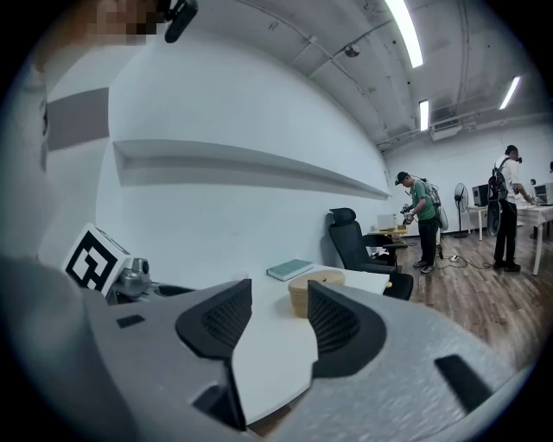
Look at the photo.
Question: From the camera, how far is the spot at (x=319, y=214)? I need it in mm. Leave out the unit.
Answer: 1196

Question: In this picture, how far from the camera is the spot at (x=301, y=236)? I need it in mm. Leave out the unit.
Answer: 1026

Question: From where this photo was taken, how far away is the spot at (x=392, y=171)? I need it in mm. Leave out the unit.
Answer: 3458

